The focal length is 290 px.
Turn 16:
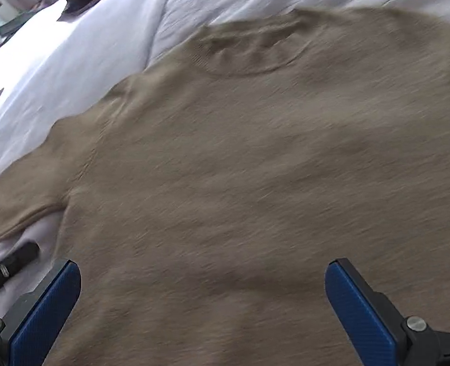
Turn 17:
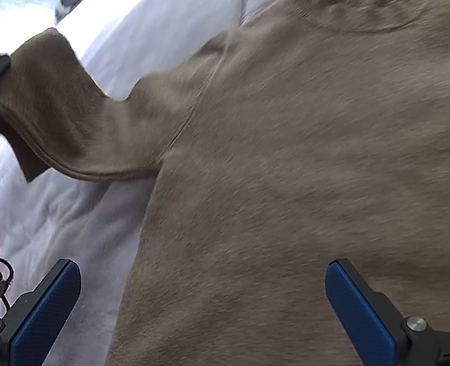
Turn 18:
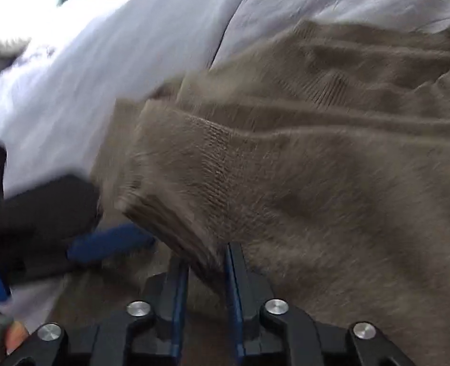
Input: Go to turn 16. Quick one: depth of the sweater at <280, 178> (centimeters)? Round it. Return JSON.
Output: {"estimate_cm": 21}
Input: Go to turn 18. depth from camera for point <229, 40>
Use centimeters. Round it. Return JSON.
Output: {"estimate_cm": 27}
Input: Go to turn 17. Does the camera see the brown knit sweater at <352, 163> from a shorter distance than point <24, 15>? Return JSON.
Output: {"estimate": true}
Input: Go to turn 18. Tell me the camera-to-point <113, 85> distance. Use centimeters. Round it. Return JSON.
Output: {"estimate_cm": 32}
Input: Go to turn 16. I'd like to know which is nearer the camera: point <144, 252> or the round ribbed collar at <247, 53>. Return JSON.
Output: {"estimate": "point <144, 252>"}
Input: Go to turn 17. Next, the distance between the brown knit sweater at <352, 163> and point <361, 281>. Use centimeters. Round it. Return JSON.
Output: {"estimate_cm": 11}
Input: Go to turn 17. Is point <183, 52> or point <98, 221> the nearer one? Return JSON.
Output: {"estimate": "point <98, 221>"}
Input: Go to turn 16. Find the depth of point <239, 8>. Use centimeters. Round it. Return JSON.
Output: {"estimate_cm": 34}
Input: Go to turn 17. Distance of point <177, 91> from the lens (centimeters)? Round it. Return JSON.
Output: {"estimate_cm": 31}
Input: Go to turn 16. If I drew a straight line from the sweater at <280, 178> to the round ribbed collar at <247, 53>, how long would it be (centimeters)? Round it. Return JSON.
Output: {"estimate_cm": 16}
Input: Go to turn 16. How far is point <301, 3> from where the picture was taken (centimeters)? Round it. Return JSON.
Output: {"estimate_cm": 30}
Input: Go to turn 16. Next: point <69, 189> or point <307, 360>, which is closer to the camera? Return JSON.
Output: {"estimate": "point <307, 360>"}
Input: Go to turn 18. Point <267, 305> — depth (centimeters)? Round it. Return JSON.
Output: {"estimate_cm": 8}
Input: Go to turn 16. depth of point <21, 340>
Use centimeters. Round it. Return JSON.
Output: {"estimate_cm": 6}
